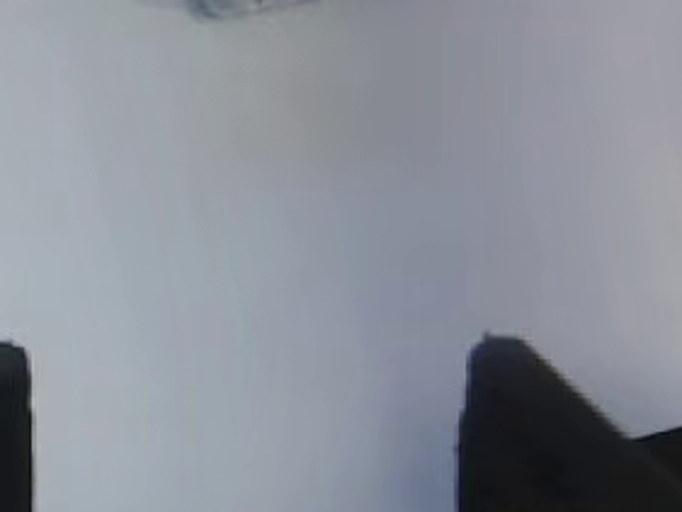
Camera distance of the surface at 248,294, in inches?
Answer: Around 12.4 in.
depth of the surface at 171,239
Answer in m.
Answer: It's 0.311 m away.
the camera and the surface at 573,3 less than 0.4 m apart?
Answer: Yes
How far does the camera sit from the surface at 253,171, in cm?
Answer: Estimated at 31.1 cm.
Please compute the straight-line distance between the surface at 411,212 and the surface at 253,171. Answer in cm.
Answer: It comes to 4.3 cm.
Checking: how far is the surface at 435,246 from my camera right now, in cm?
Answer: About 32.1 cm from the camera.
